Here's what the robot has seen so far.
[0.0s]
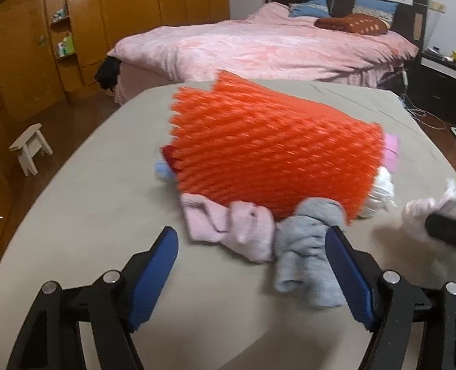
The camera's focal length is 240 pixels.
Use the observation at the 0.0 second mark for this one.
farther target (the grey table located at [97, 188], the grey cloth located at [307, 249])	the grey table
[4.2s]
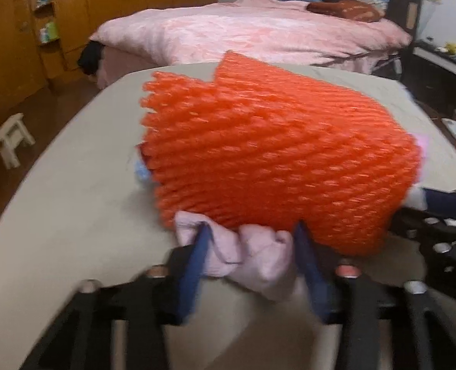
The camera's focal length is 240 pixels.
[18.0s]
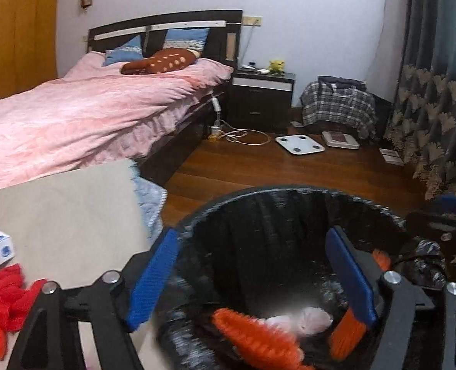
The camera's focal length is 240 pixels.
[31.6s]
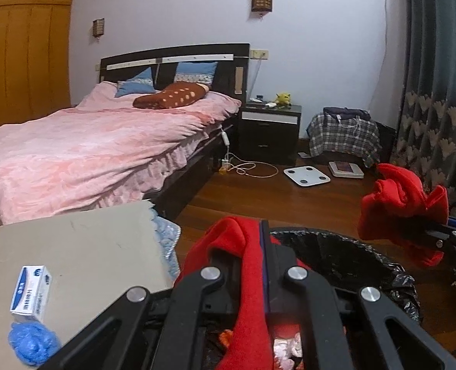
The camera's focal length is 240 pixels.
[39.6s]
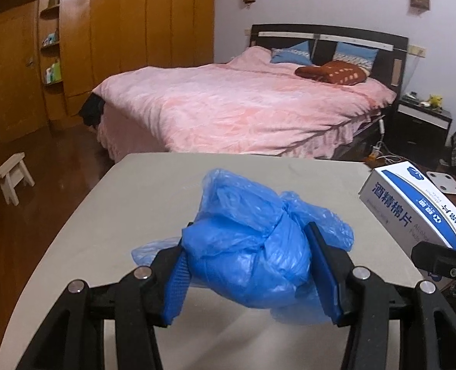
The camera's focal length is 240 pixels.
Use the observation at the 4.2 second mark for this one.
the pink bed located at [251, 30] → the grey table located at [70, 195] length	63.8 cm
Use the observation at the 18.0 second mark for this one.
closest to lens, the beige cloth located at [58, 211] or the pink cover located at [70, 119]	the beige cloth
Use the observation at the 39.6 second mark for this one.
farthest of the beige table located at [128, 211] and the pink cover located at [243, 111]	the pink cover
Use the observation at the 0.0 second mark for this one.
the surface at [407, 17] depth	117.3 cm
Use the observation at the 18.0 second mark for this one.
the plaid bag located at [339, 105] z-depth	168.2 cm
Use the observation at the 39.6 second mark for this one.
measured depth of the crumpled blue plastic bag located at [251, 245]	8.7 cm
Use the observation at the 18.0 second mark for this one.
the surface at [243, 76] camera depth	168.6 cm
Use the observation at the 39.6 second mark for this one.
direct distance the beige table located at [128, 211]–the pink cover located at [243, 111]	53.4 cm
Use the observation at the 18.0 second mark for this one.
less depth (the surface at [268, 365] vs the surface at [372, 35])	the surface at [268, 365]
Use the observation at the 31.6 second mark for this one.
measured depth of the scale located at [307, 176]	174.2 cm
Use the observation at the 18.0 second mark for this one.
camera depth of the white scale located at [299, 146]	166.5 cm
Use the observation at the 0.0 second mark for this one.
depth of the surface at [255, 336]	12.6 cm
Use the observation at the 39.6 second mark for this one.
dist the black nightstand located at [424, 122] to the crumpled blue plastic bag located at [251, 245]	198.1 cm
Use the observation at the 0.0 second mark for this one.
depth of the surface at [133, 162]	28.5 cm
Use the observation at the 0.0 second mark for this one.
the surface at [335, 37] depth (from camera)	94.8 cm
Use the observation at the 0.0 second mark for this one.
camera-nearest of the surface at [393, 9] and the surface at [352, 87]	the surface at [352, 87]
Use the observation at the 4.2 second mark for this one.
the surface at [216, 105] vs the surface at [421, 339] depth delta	4.7 cm
